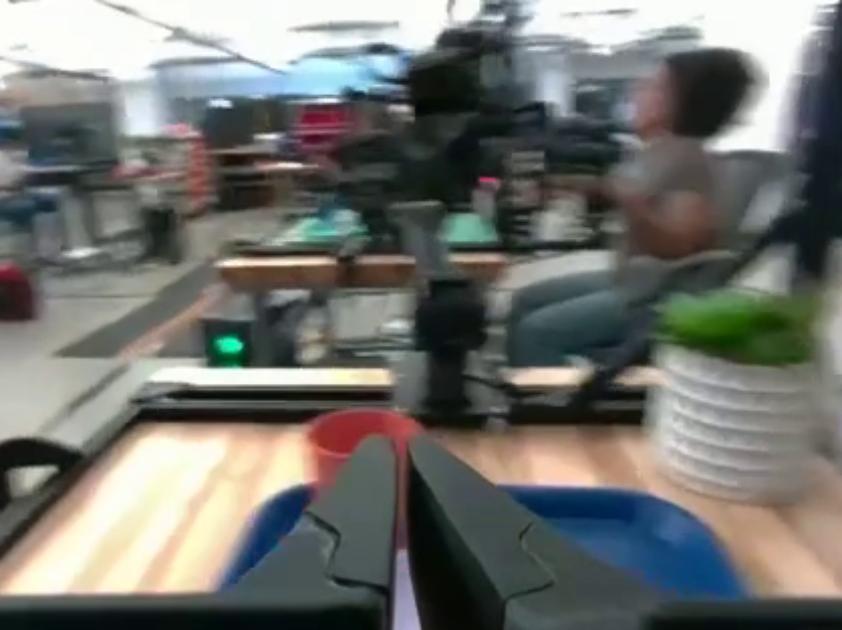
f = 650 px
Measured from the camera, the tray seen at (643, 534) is 512 mm away.
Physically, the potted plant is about 175 mm in length.
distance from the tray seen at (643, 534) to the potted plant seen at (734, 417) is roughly 121 mm
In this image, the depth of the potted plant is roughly 523 mm.
